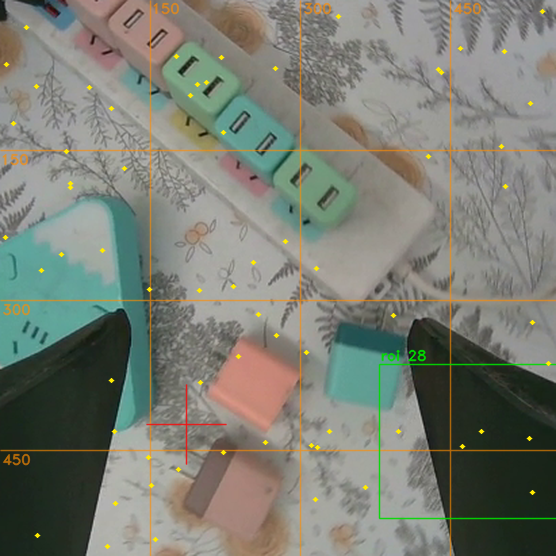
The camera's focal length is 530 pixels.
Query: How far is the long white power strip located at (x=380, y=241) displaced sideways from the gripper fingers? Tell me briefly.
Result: Estimate: 0.063 metres right.
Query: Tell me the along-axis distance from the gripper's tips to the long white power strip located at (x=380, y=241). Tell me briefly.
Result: 0.128 metres or so.
